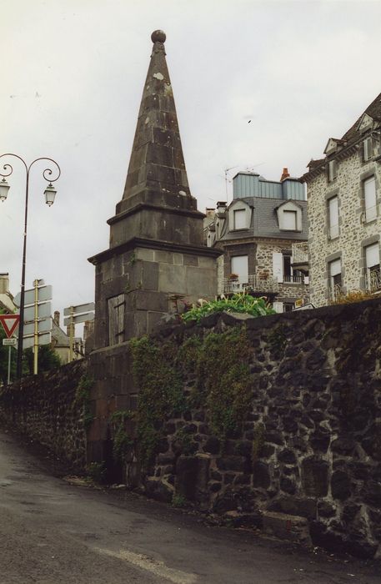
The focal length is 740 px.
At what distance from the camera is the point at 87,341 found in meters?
21.7

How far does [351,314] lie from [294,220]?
1661 inches

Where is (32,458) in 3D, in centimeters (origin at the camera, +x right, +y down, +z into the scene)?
(-309, 326, 1459)

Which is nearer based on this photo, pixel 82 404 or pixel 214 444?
pixel 214 444

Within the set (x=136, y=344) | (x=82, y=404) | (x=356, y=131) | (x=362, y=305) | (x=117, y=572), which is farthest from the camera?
(x=356, y=131)

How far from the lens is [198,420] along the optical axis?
32.5 feet

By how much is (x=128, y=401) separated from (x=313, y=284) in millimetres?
26082

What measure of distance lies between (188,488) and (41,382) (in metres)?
7.86

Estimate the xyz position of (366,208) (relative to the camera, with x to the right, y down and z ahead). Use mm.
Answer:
(7842, -3735, 33125)

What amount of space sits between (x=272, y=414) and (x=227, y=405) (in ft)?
2.84

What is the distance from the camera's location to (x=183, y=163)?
13.8 meters

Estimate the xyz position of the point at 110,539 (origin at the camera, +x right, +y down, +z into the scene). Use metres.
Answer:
(-0.80, 2.47, 7.42)

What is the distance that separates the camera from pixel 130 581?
582 cm

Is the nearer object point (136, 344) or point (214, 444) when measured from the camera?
point (214, 444)

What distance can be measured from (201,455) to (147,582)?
390cm

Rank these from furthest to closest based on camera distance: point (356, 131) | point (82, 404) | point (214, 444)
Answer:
1. point (356, 131)
2. point (82, 404)
3. point (214, 444)

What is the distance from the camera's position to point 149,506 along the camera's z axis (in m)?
9.92

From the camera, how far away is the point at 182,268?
13.0m

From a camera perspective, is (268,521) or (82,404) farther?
(82,404)

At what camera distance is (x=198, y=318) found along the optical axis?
10359mm

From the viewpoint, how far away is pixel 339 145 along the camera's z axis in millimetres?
35188

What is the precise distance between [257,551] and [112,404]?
5.25 metres

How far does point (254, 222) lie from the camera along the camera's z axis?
4881 cm
